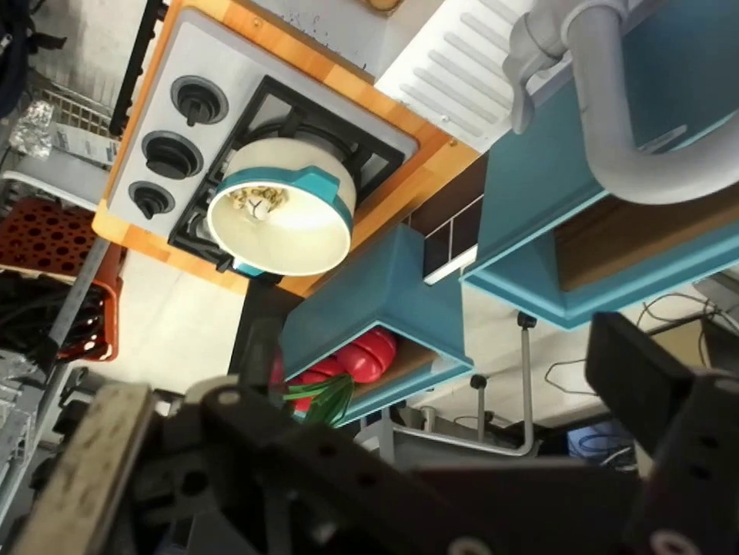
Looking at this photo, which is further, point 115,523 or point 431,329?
point 431,329

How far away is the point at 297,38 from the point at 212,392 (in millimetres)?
374

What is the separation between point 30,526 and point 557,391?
7.761ft

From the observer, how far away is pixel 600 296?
15.43 inches

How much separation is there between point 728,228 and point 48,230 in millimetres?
1137

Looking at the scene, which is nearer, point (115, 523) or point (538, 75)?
point (115, 523)

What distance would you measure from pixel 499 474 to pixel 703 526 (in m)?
0.029

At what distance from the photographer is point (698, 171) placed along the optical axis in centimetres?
21.7

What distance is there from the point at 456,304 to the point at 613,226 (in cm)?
19.2

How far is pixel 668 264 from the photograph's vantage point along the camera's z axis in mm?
361

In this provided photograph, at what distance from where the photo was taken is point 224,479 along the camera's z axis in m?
0.114

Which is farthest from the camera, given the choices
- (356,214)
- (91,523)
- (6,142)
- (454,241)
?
(6,142)

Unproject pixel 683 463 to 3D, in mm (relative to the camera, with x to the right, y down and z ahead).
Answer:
(48, 29, 89)

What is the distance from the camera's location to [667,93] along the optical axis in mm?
293

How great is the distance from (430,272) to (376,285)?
0.170 feet

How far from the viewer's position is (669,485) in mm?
82

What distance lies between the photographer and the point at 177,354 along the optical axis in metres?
2.221

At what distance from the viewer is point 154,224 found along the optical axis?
62.1 cm

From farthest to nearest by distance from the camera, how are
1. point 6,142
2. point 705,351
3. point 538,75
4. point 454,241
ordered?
point 705,351, point 6,142, point 454,241, point 538,75

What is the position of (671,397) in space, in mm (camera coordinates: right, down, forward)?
(66, 26, 127)

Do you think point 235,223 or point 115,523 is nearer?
point 115,523

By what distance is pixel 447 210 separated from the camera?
519 mm

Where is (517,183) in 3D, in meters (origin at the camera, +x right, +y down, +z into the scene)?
(0.095, -0.060, 0.367)
